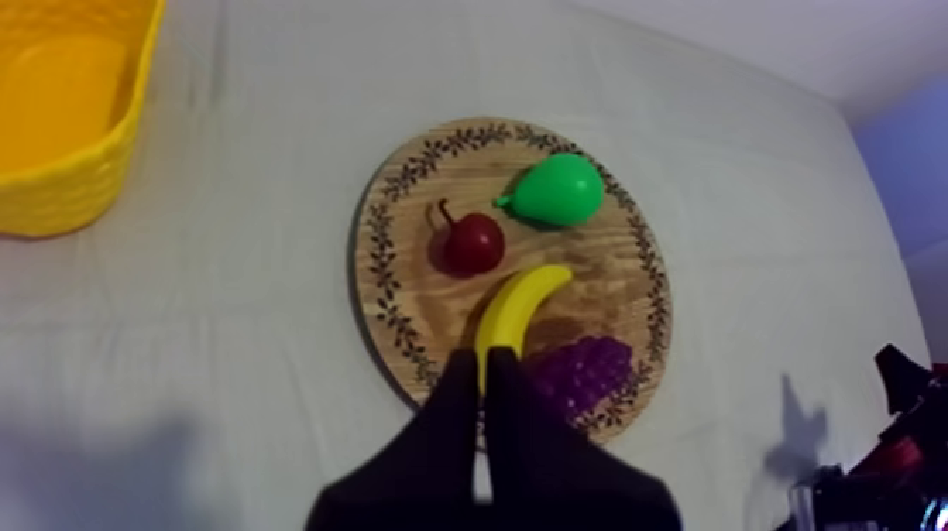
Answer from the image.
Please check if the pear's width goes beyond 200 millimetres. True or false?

false

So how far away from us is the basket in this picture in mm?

approximately 357 millimetres

